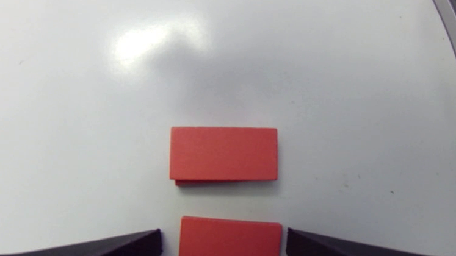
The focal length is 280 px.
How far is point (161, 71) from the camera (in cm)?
11.8
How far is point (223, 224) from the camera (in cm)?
11.1
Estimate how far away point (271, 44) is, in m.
0.121
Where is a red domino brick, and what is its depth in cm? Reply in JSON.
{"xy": [224, 244], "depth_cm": 11.0}
